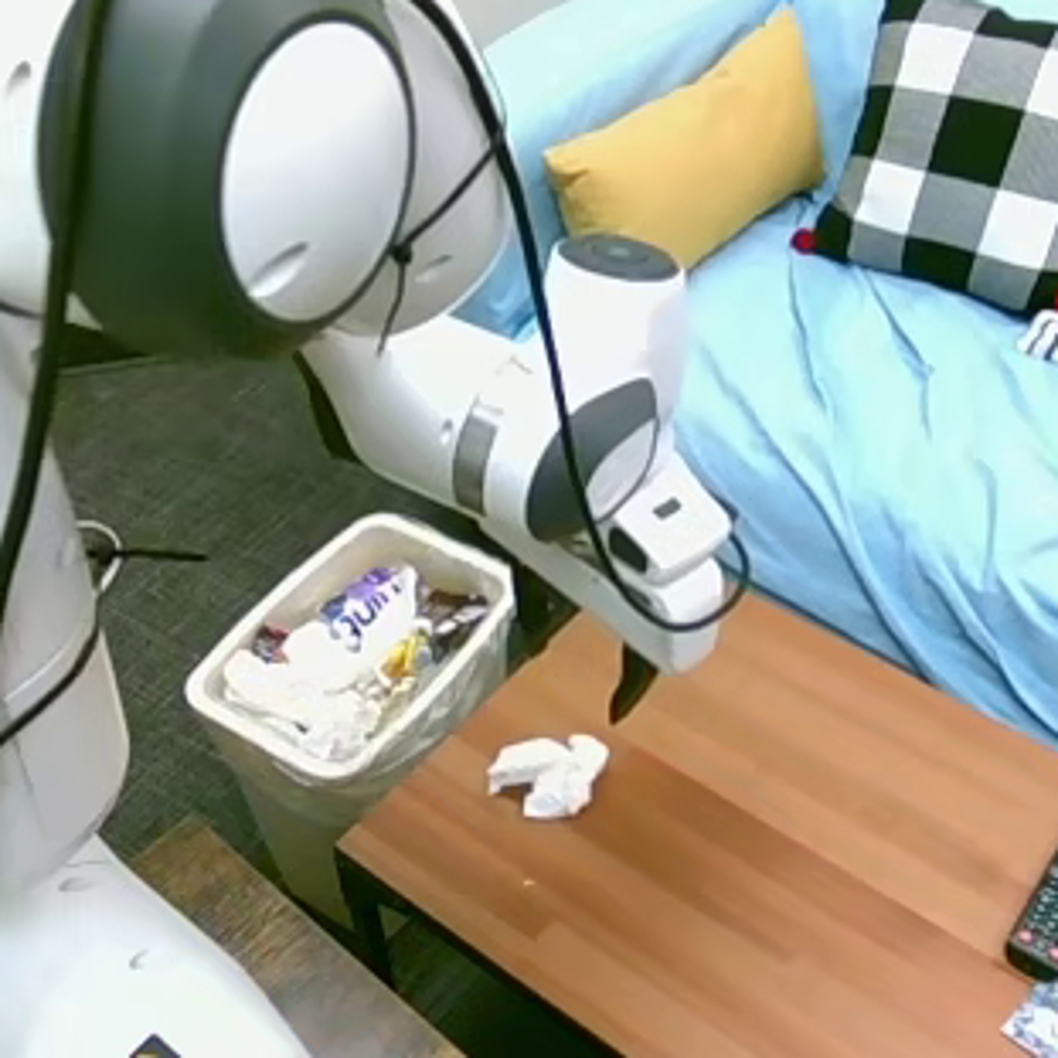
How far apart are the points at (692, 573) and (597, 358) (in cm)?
16.9
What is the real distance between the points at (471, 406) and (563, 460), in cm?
5.9
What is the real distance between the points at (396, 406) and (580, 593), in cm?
22.6
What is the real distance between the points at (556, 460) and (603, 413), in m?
0.038
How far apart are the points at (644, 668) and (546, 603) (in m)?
0.099
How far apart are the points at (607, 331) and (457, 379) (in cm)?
8.4
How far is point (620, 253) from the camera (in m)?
0.744
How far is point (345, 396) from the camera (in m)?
0.721
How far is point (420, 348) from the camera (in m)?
0.725
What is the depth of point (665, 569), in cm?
79.7
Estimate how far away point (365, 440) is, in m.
0.740
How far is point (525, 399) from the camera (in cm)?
69.6
